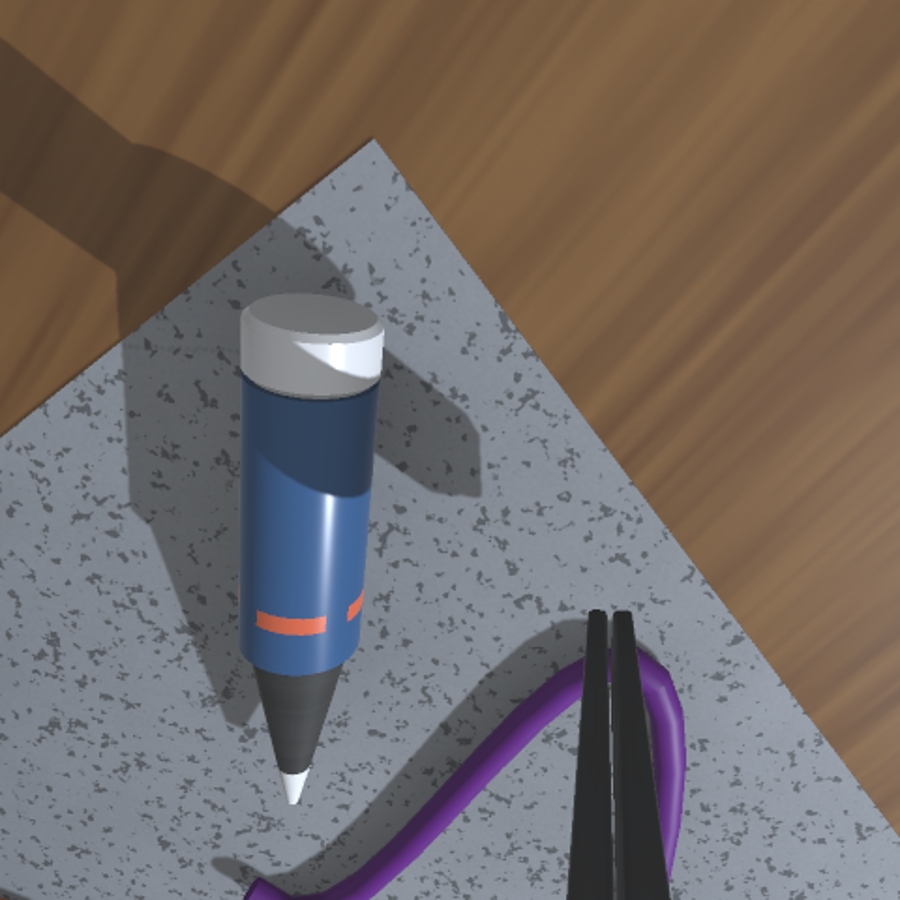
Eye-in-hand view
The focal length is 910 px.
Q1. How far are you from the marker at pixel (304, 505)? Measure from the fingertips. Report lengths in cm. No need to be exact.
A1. Around 5 cm

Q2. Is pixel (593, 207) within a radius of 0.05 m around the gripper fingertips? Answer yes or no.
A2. No

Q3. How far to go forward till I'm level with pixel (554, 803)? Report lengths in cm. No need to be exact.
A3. Around 2 cm

